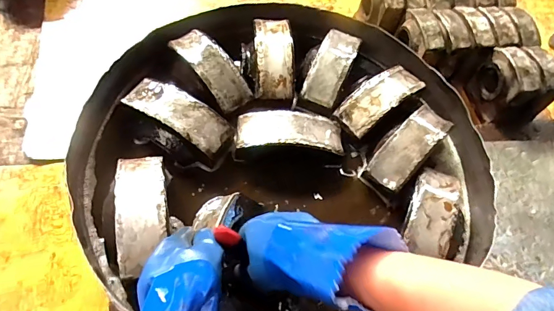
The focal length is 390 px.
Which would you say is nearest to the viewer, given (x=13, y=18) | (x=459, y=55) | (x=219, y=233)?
(x=219, y=233)

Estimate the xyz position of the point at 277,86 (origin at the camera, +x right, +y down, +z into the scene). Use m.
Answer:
(0.001, -0.111, 0.620)

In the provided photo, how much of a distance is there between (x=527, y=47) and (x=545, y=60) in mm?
63

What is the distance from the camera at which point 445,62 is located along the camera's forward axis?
108.1cm

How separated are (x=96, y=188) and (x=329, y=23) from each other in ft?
1.55

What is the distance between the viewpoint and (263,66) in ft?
2.04

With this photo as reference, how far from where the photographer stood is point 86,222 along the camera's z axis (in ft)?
1.70

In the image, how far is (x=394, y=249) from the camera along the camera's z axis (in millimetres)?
347

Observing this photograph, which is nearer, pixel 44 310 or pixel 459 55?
pixel 44 310

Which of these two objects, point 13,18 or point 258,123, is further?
point 13,18

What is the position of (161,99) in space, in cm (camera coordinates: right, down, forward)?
(-16.7, -8.1, 56.1)

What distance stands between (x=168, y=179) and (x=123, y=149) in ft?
0.28

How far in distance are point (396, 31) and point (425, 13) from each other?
9.4cm

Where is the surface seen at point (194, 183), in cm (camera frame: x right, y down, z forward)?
(-11.9, 4.1, 56.3)

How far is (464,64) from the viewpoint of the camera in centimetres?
108.5

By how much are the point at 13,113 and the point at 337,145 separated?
88.1cm

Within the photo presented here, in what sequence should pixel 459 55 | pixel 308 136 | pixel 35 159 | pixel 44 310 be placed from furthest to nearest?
pixel 459 55 → pixel 35 159 → pixel 44 310 → pixel 308 136

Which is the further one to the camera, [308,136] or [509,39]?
[509,39]

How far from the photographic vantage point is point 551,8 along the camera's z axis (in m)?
1.42

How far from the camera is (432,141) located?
1.895ft

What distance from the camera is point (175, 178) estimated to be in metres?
0.56

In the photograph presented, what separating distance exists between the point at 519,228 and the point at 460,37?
0.52 m

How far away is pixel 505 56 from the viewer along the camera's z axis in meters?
1.03
